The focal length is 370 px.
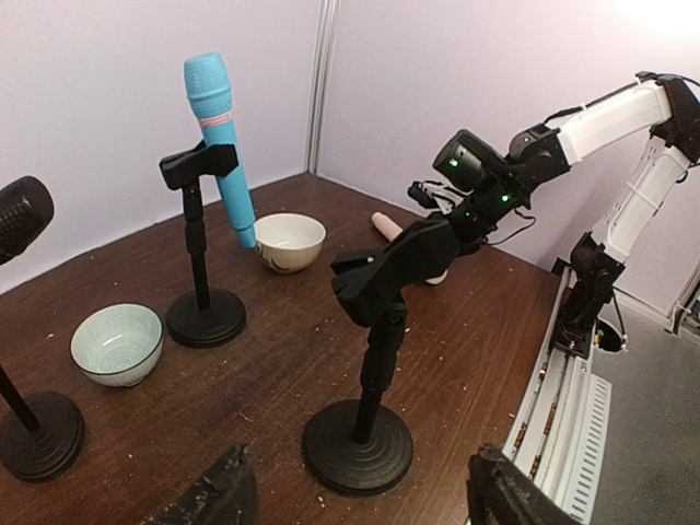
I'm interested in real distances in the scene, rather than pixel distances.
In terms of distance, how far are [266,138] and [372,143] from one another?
0.271m

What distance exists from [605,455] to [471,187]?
38.8 centimetres

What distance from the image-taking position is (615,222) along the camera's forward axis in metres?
0.453

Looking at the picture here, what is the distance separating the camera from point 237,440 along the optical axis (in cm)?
33.0

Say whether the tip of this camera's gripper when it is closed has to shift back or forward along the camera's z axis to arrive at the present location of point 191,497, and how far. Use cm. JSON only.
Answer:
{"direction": "back", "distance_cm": 2.7}

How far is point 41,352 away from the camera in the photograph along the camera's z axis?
0.352m

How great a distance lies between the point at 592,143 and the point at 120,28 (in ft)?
2.474

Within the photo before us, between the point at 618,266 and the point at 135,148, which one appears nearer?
the point at 618,266

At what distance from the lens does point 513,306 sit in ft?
1.921

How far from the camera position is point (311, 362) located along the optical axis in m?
0.432

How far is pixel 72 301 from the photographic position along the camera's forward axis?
0.440m

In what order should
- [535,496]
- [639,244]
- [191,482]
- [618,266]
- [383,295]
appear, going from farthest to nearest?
1. [639,244]
2. [618,266]
3. [191,482]
4. [383,295]
5. [535,496]

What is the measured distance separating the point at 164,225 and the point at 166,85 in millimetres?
275

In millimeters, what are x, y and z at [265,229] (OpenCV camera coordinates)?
(-154, -72, 586)

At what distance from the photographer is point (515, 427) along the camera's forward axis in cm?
38.1

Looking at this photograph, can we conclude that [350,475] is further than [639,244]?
No

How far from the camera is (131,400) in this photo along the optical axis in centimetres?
33.8

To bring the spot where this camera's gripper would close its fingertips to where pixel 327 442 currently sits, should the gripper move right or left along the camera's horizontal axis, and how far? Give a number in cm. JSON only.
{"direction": "left", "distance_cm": 3.2}

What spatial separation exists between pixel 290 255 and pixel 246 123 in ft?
1.445

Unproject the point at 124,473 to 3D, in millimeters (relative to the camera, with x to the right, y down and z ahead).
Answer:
(-226, 191, 268)

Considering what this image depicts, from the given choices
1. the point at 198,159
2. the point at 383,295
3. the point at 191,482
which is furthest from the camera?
the point at 198,159

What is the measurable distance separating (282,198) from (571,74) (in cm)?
68.5

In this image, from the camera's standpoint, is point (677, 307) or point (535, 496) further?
point (677, 307)

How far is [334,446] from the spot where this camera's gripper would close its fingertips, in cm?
25.7

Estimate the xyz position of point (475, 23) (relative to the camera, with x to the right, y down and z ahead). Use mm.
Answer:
(249, -538, 642)

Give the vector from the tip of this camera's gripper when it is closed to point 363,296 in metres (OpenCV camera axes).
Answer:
(0.001, -0.040, 0.112)

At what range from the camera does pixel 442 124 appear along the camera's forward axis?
78.9cm
